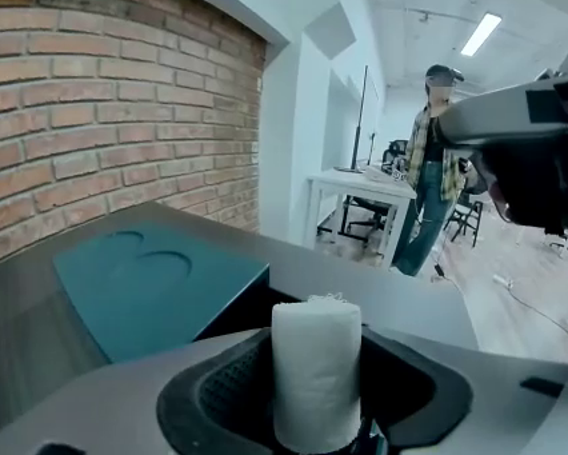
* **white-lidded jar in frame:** False.
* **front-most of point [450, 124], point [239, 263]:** Point [450, 124].
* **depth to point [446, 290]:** 26 centimetres.
